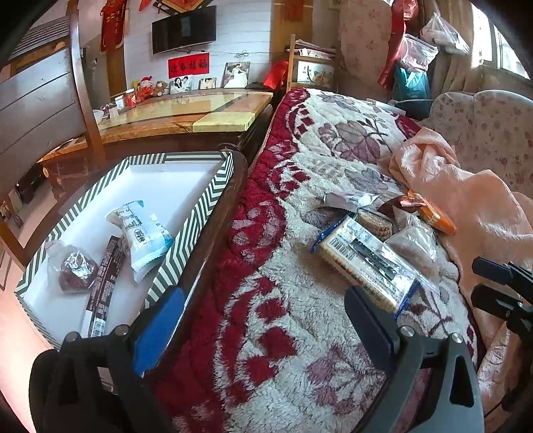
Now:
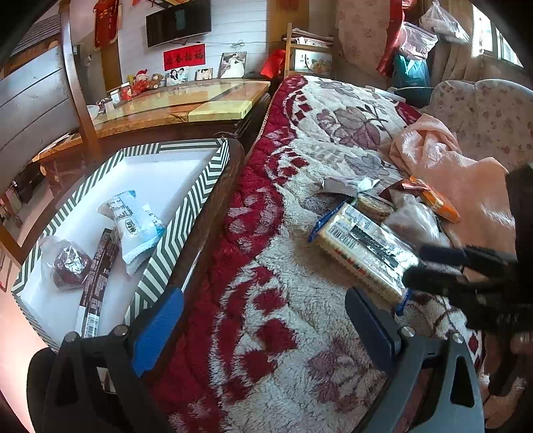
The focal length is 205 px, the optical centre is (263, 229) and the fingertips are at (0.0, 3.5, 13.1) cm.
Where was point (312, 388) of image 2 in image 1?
[311, 392]
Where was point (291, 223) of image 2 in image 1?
[292, 236]
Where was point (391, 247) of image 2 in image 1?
[389, 260]
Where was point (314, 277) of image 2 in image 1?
[313, 288]
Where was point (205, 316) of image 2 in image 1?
[209, 324]
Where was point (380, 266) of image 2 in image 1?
[377, 277]
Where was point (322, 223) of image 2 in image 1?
[325, 235]
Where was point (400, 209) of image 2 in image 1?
[402, 230]
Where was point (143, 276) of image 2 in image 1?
[152, 284]
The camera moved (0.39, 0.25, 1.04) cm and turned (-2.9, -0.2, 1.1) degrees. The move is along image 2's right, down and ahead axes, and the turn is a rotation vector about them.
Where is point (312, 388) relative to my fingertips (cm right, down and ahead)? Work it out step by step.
In image 1: (311, 392)
Lens distortion: too large to triangulate
Depth by eye ≈ 11.5 cm
Right of the camera ≈ 3.6 cm
Down from the camera ≈ 11.8 cm
Offset = (right, down, depth) - fingertips = (3.6, 11.8, 11.5) - (0.0, 3.5, 13.1) = (3.6, 8.3, -1.6) cm
If I closed now, would that point be between the fingertips? no
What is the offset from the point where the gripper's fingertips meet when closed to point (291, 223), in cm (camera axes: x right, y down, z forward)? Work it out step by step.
In image 1: (292, 236)
Lens distortion: small
Without the rotation = (292, 236) rotated by (2.9, 0.2, -1.1) degrees = (293, 225)
Disparity in x = 293 - 291 = 2 px, too small to triangulate
Depth by eye ≈ 22.0 cm
Right of the camera = (x - centre x) * depth / focal length = (291 - 263) * 22.0 / 205 = 3.0 cm
Down from the camera = (y - centre y) * depth / focal length = (223 - 229) * 22.0 / 205 = -0.6 cm
Offset = (right, down, depth) - fingertips = (3.0, -0.6, 22.0) - (0.0, 3.5, 13.1) = (3.0, -4.1, 8.9) cm
If I closed now, would that point be between the fingertips? no
